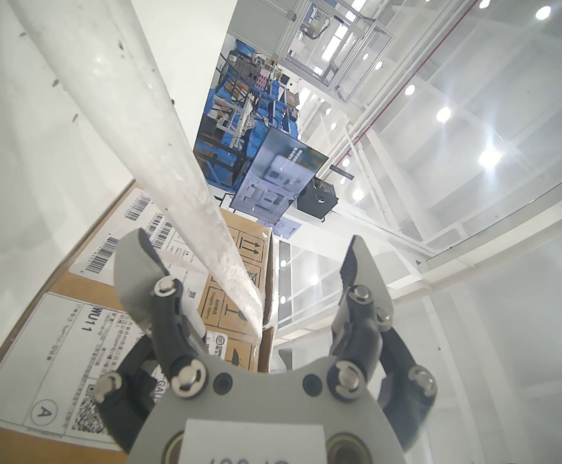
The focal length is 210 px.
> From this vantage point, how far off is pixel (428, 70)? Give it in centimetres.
407.2 cm
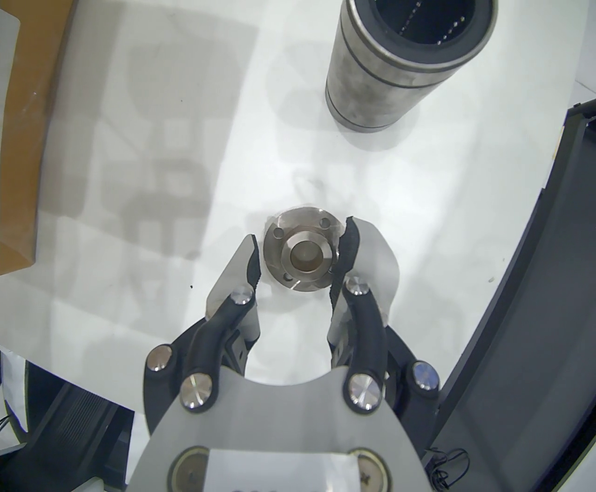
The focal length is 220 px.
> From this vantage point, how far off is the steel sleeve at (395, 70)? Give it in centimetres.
6.9 cm
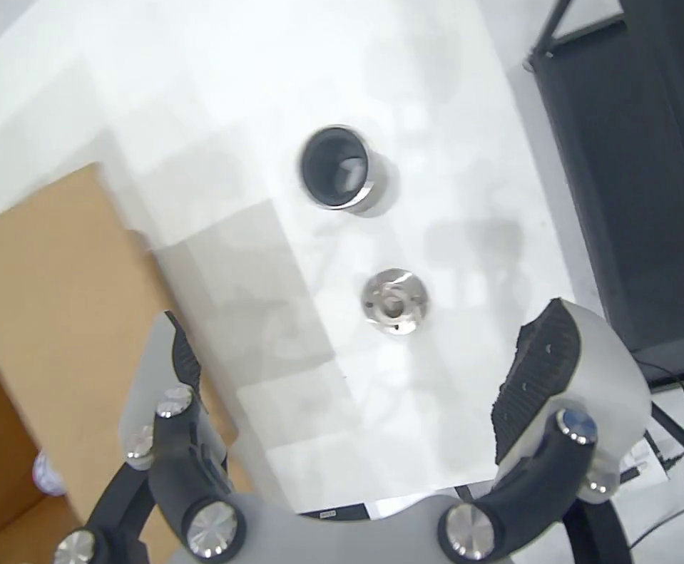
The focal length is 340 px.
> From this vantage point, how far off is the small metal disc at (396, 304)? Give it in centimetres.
28.9 cm
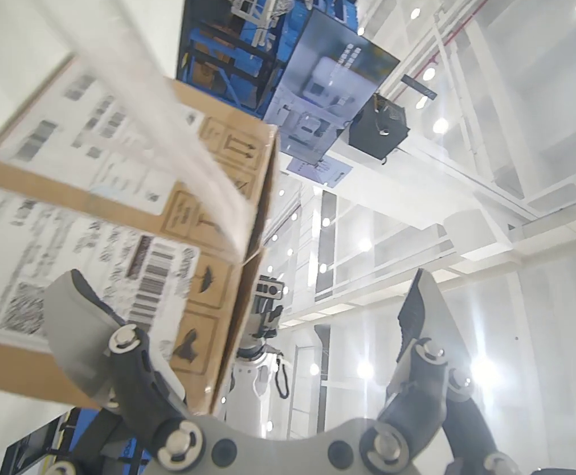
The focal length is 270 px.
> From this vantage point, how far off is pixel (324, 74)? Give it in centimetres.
242.8 cm
